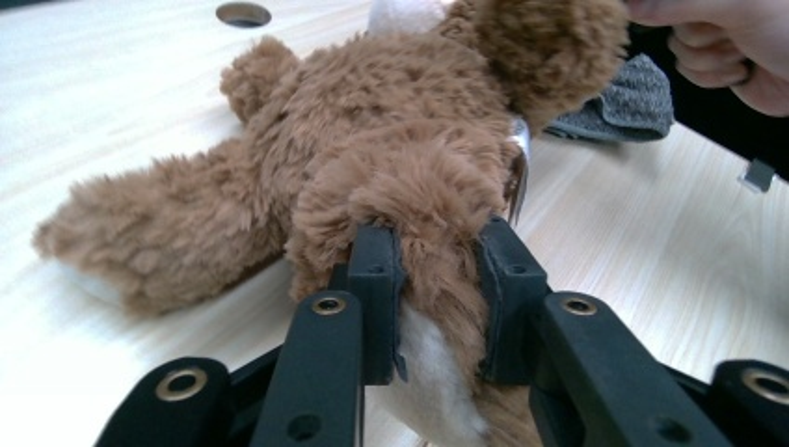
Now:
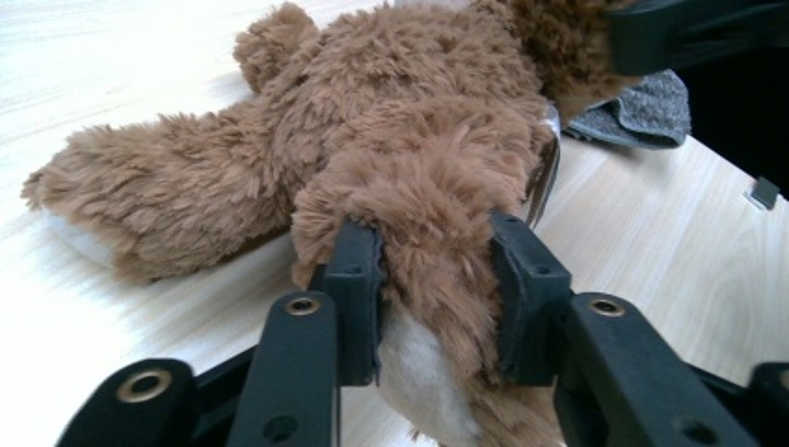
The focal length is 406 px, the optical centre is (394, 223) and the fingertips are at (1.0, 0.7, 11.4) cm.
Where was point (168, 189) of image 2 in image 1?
[166, 230]
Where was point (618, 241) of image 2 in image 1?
[608, 236]
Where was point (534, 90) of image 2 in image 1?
[500, 108]
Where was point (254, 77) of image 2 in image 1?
[240, 108]
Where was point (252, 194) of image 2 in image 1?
[245, 227]
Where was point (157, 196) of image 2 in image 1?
[157, 238]
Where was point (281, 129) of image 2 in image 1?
[267, 163]
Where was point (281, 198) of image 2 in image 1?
[273, 227]
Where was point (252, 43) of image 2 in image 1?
[235, 78]
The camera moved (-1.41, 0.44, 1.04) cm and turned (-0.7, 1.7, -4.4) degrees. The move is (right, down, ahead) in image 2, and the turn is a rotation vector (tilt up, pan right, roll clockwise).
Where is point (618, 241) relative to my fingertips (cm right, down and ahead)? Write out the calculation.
In image 1: (608, 236)
Lens distortion: small
Without the rotation = (608, 236) rotated by (0.7, -1.7, 4.4) degrees = (591, 247)
Disparity in x = 591 - 618 = -27 px
Pixels from centre = 591 - 394 = 197 px
Depth = (focal length * move right - pixels from centre * move ahead) / disparity = (406 * (-1.41) - 197 * 1.04) / (-27) = (-572.46 - 204.88) / (-27) = -777.34 / (-27) = 28.8 cm
Right of the camera ~ 16.1 cm
Down from the camera ~ 1.2 cm
From the fingertips = (right, down, depth) - fingertips = (16.1, 1.2, 28.8) - (1.0, 0.7, 11.4) = (15.1, 0.5, 17.4) cm
Between the fingers? no
